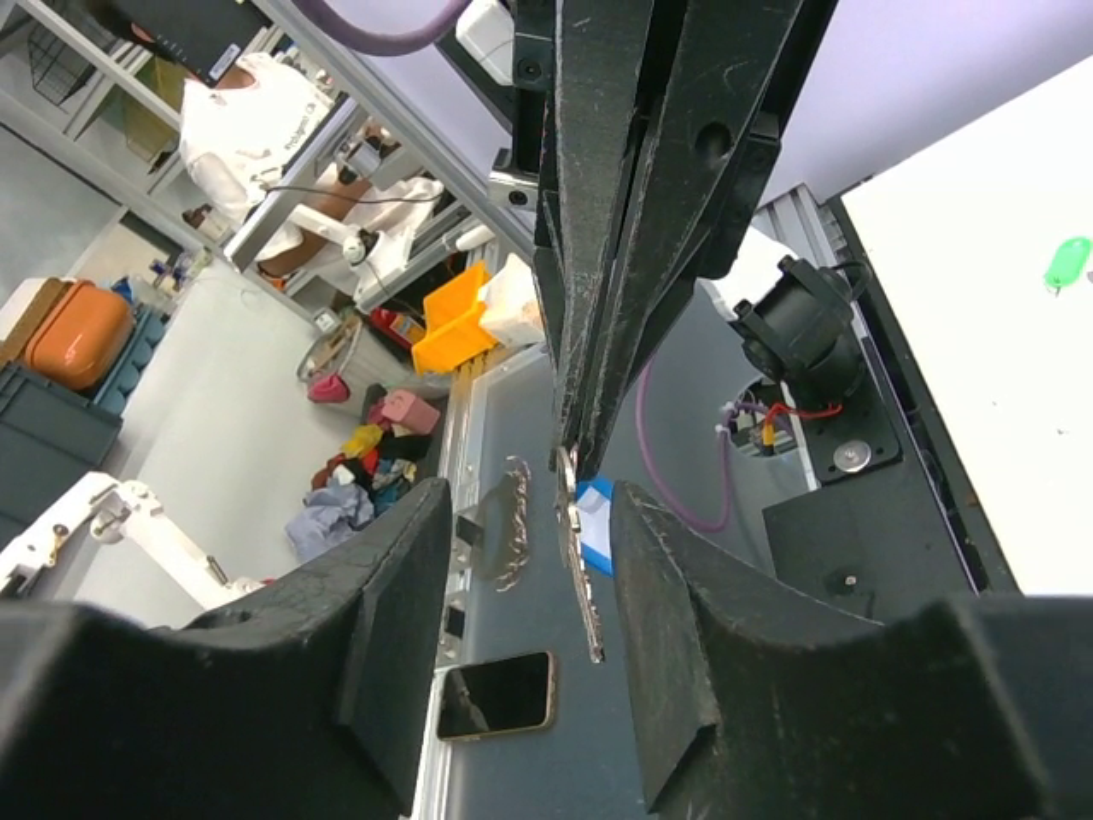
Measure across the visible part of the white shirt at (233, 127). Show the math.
Real size ≈ 29.8 cm
Opposite edges: (194, 180), (282, 65)
Size in pixels = √((282 - 194)² + (180 - 65)²) = 145 px
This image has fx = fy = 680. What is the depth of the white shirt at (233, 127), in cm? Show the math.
Depth = focal length × real size / size in pixels = 680 × 29.8 / 145 = 139.8 cm
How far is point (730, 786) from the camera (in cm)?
6.4
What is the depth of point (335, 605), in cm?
7.7
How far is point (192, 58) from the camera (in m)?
0.747
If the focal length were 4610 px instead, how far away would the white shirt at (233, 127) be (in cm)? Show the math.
Depth = focal length × real size / size in pixels = 4610 × 29.8 / 145 = 947.4 cm
